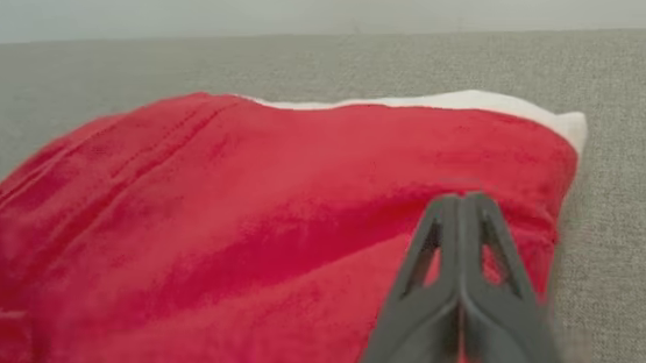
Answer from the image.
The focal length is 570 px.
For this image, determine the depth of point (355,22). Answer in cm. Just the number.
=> 54
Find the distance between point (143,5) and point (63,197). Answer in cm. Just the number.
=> 49
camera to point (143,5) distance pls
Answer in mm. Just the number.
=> 631
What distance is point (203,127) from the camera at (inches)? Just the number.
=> 8
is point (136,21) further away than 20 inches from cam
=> Yes
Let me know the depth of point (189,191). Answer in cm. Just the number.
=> 19
